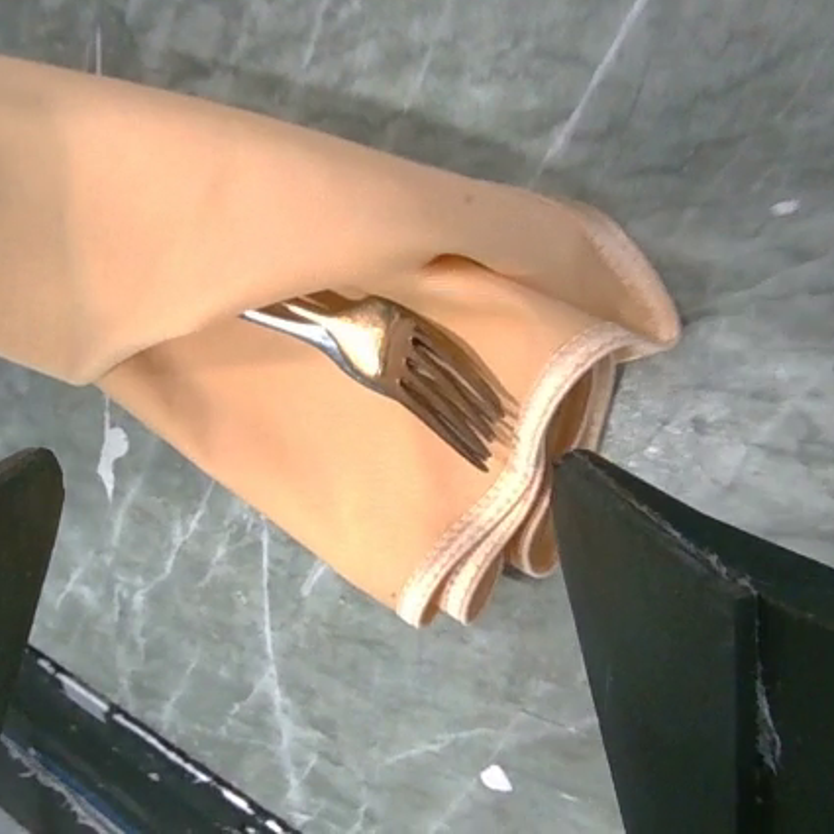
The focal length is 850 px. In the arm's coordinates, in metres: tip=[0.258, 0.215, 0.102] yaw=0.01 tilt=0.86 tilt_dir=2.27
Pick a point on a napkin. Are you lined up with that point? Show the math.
Napkin: at (122, 210)
Where the gripper would land if lowered straight down: (471, 387)
Offset right in the picture ≈ -0.114 m
Offset up in the picture ≈ 0.036 m
Picture right, in the arm's axes = (cos(yaw), sin(yaw)) = (cos(0.01), sin(0.01)) = (1.000, 0.010)
Picture up, in the arm's axes = (-sin(yaw), cos(yaw)) = (-0.010, 1.000)
Move = offset right × picture right + offset up × picture up = -0.114 × (1.000, 0.010) + 0.036 × (-0.010, 1.000) = (-0.114, 0.035) m
New position = tip + move = (0.258, 0.215) + (-0.114, 0.035) = (0.144, 0.250) m
Length of the move = √((-0.114)² + 0.035²) = 0.119 m
Lined up (within 0.02 m)? 0.119 ≥ 0.02, so no
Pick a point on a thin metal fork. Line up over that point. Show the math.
Thin metal fork: at (393, 352)
Where the gripper would land if lowered straight down: (471, 387)
Offset right in the picture ≈ -0.019 m
Offset up in the picture ≈ 0.006 m
Picture right, in the arm's axes = (cos(yaw), sin(yaw)) = (cos(0.01), sin(0.01)) = (1.000, 0.010)
Picture up, in the arm's axes = (-sin(yaw), cos(yaw)) = (-0.010, 1.000)
Move = offset right × picture right + offset up × picture up = -0.019 × (1.000, 0.010) + 0.006 × (-0.010, 1.000) = (-0.019, 0.006) m
New position = tip + move = (0.258, 0.215) + (-0.019, 0.006) = (0.239, 0.221) m
Length of the move = √((-0.019)² + 0.006²) = 0.01992 m
Lined up before moving (within 0.02 m)? 0.01992 < 0.02, so yes
